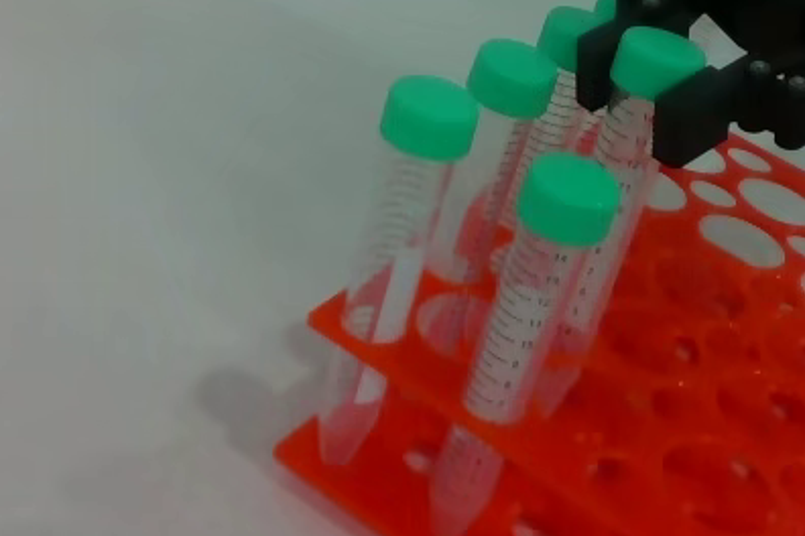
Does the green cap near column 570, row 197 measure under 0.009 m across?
No.
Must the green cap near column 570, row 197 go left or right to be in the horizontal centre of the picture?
Left.
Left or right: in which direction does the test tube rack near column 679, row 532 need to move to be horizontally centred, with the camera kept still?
Left.
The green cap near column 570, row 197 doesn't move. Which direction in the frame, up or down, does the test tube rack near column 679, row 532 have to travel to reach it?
Up.
